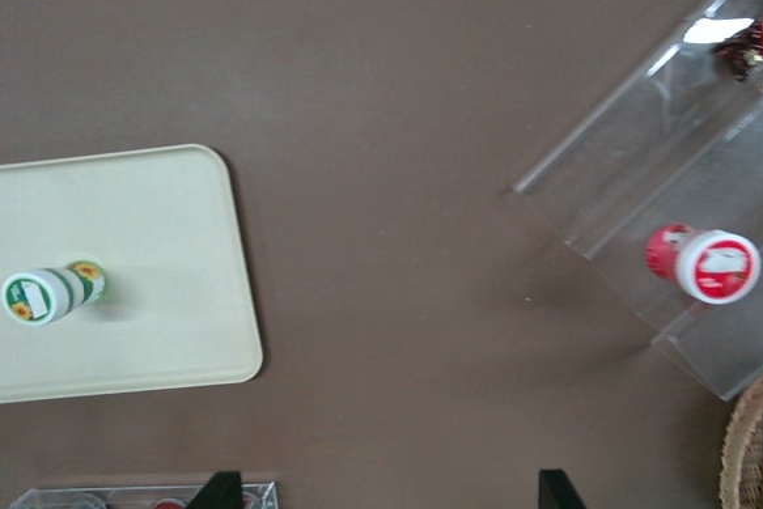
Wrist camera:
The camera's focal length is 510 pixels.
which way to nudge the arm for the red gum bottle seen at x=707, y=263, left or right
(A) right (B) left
A
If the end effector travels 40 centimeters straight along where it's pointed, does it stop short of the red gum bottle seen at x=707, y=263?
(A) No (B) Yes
A
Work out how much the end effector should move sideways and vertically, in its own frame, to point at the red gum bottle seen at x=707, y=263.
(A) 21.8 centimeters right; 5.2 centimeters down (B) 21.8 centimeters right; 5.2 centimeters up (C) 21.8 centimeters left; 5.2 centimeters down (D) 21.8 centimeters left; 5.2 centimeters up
B
